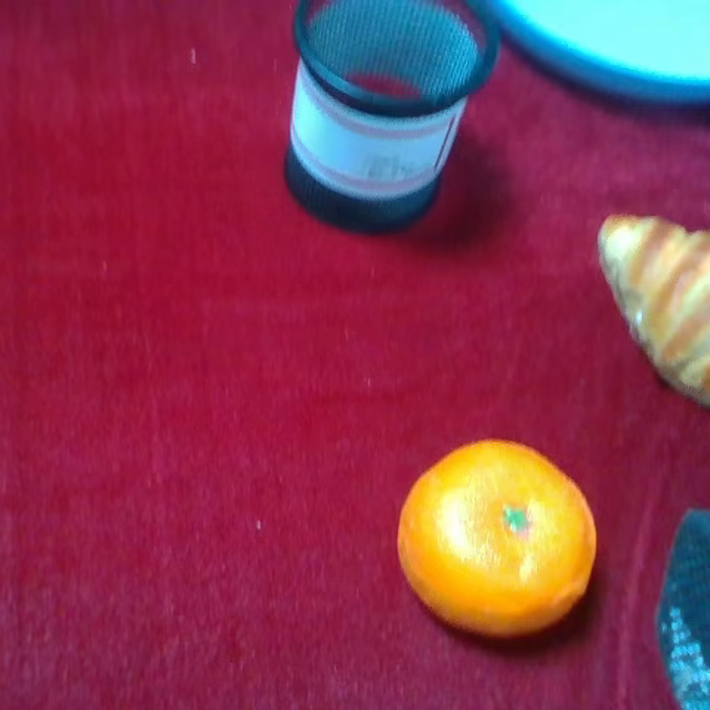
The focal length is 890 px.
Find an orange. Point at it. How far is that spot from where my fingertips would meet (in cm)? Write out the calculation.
Where the fingertips would meet: pixel (287, 579), depth ≈ 12.4 cm
Orange: pixel (496, 525), depth ≈ 32.7 cm
Ahead = object depth - fingertip depth = 32.7 - 12.4 = 20.3 cm
Right of the fingertips ≈ 8.1 cm
Down from the fingertips ≈ 3.0 cm
Distance = √(ahead² + right² + down²) = √(20.3² + 8.1² + 3.0²) = 22.1 cm
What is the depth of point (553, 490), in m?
0.336
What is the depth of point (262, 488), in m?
0.382
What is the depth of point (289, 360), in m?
0.411
